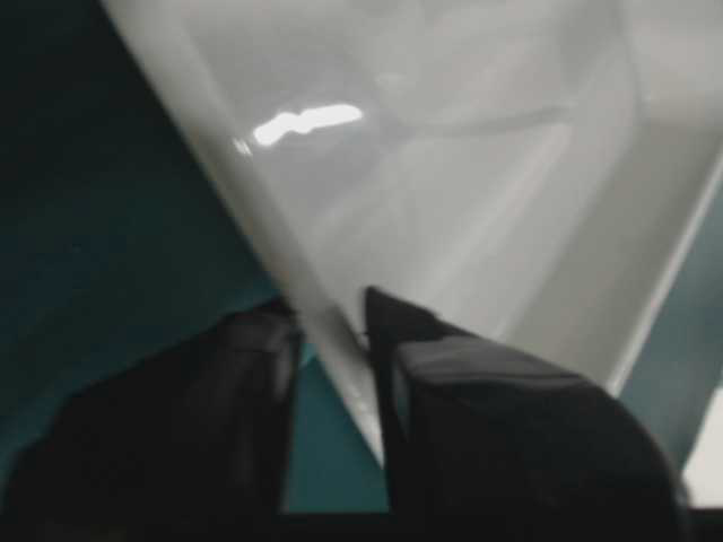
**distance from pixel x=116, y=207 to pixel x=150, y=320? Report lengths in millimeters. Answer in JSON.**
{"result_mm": 29}

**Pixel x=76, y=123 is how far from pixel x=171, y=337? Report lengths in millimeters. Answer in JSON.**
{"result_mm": 55}

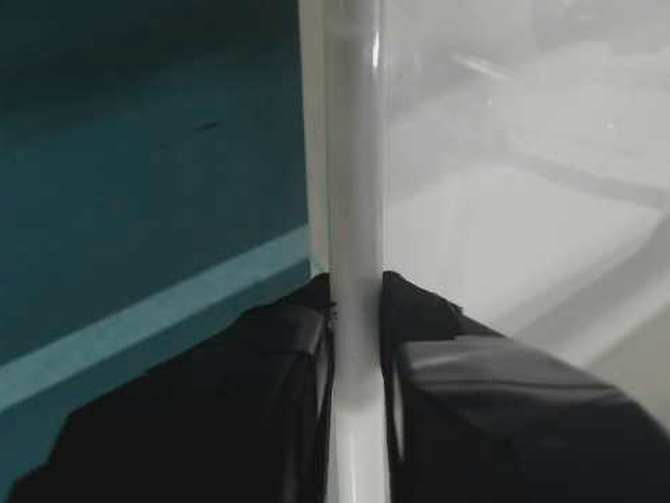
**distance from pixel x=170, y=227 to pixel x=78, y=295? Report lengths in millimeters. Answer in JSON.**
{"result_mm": 29}

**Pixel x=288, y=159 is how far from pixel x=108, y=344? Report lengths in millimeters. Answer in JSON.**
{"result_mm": 70}

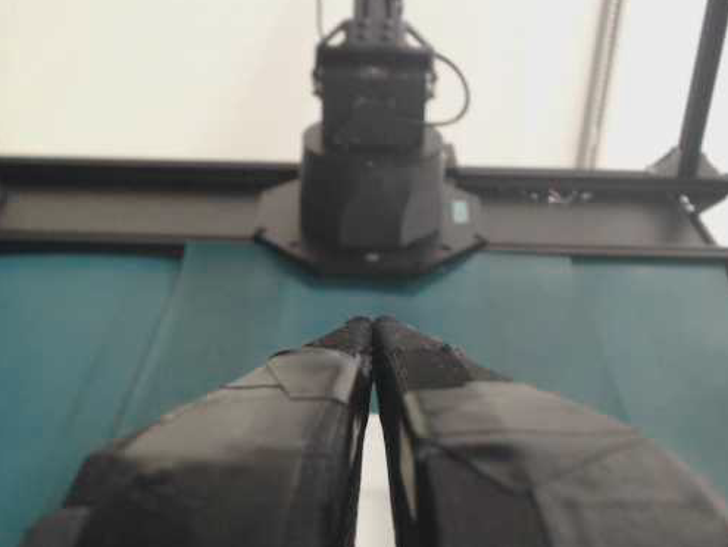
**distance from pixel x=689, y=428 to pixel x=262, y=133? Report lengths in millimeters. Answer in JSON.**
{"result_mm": 981}

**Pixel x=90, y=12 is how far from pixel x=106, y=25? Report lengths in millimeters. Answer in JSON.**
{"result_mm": 29}

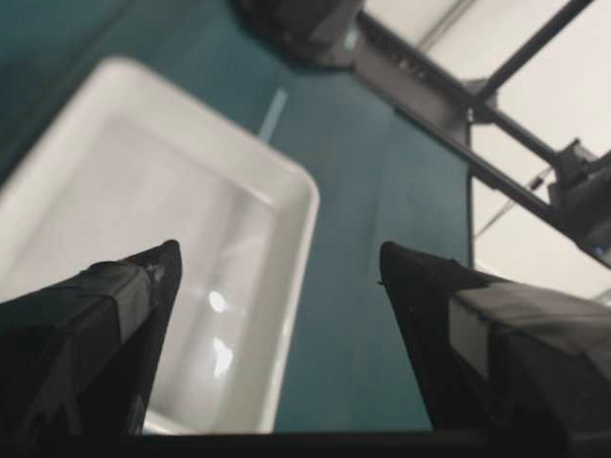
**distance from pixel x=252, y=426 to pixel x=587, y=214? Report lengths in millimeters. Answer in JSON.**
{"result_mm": 625}

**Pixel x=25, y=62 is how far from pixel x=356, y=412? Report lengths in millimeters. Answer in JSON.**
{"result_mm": 410}

